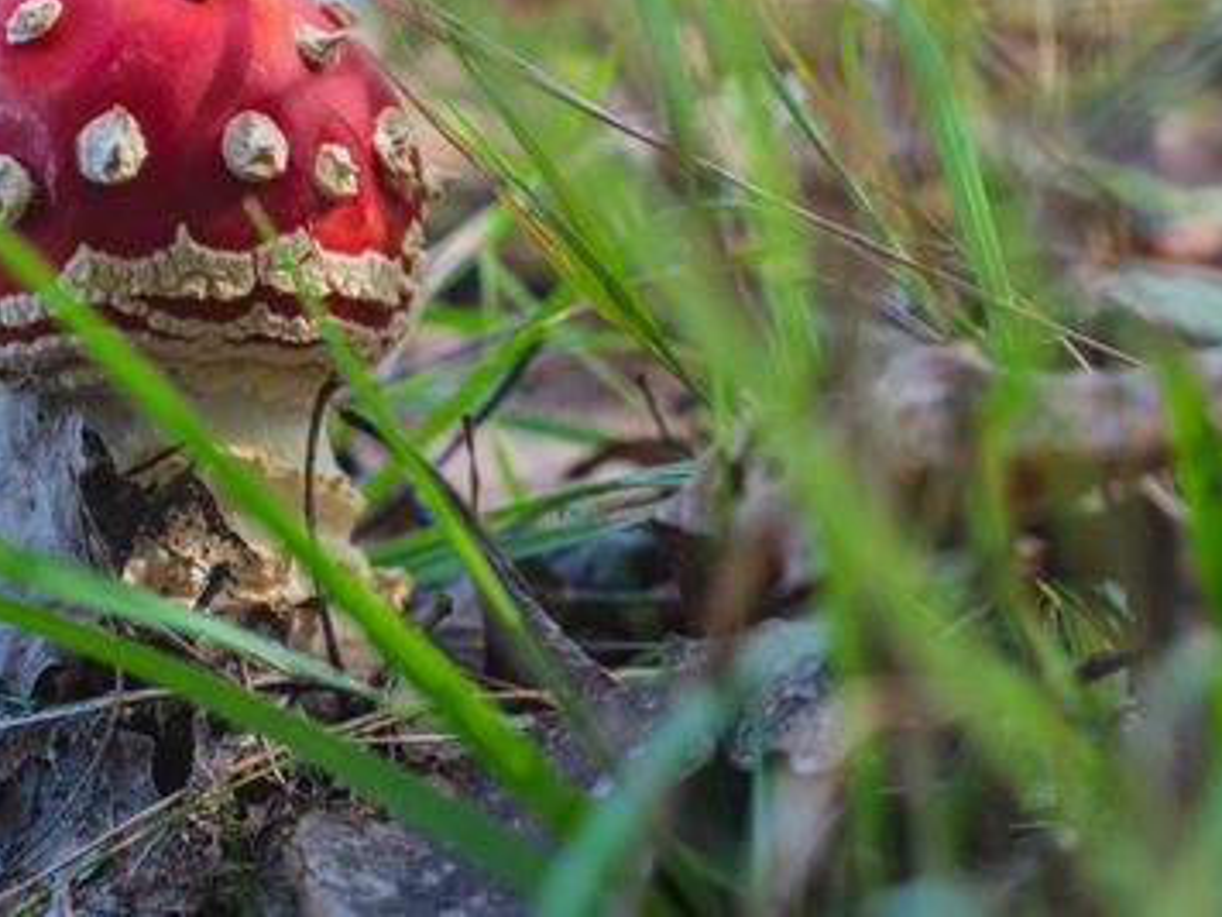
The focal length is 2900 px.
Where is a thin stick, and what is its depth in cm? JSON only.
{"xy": [310, 513], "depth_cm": 29.9}
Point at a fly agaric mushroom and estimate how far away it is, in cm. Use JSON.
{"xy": [156, 242], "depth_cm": 30.4}
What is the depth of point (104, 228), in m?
0.304
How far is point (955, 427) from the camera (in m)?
0.241
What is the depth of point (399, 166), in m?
0.320
